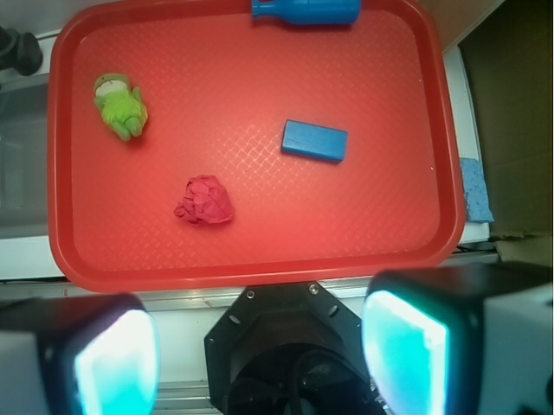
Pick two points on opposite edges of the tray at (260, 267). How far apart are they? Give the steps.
Actual size ≈ 39.7 cm
Opposite edges: (48, 150), (453, 128)
Apparent size = √((453 − 48)² + (150 − 128)²) = 406 px
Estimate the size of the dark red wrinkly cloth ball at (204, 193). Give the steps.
Actual size ≈ 4.1 cm
Opposite edges: (204, 175), (204, 223)
Apparent size = 223 − 175 = 48 px
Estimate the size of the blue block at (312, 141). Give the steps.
Actual size ≈ 6.0 cm
Opposite edges: (283, 135), (345, 148)
Apparent size = √((345 − 283)² + (148 − 135)²) = 63 px
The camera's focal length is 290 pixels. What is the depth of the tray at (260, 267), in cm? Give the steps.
Distance = focal length × actual size ÷ apparent size = 290 × 39.7 ÷ 406 = 28.4 cm
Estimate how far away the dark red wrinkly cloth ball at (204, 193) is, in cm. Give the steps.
Distance = focal length × actual size ÷ apparent size = 290 × 4.1 ÷ 48 = 24.8 cm
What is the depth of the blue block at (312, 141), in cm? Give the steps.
Distance = focal length × actual size ÷ apparent size = 290 × 6.0 ÷ 63 = 27.6 cm
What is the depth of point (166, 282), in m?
0.260
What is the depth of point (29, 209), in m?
0.284
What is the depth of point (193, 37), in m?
0.292
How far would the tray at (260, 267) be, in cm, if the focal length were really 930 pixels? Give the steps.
Distance = focal length × actual size ÷ apparent size = 930 × 39.7 ÷ 406 = 90.9 cm
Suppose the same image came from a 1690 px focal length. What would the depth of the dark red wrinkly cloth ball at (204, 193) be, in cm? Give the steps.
Distance = focal length × actual size ÷ apparent size = 1690 × 4.1 ÷ 48 = 144.4 cm
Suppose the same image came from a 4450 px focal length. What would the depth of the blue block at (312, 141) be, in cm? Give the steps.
Distance = focal length × actual size ÷ apparent size = 4450 × 6.0 ÷ 63 = 423.8 cm
